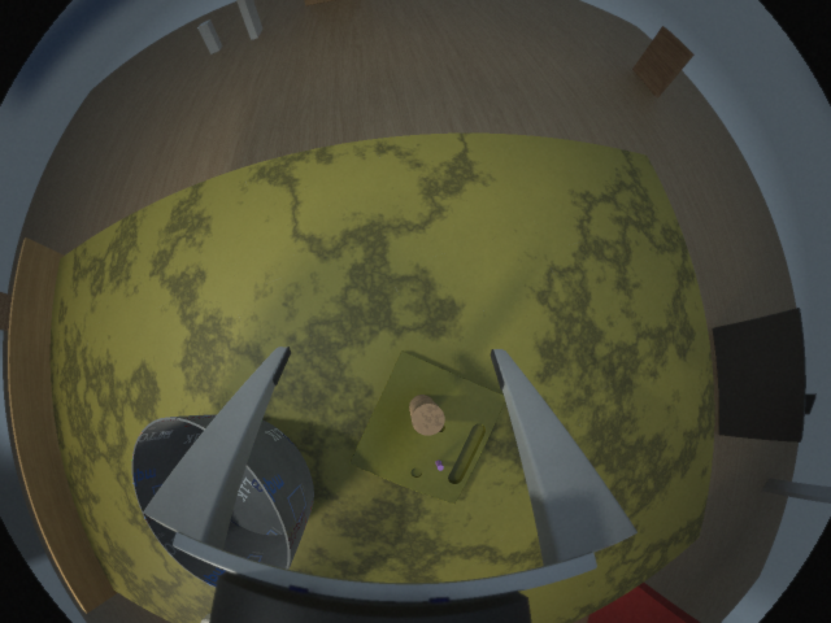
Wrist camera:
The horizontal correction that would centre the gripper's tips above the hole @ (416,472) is 10.7cm.
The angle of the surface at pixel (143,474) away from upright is 4°.
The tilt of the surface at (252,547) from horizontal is 84°.
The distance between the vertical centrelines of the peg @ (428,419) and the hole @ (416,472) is 6.2cm.
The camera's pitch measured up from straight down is 11°.
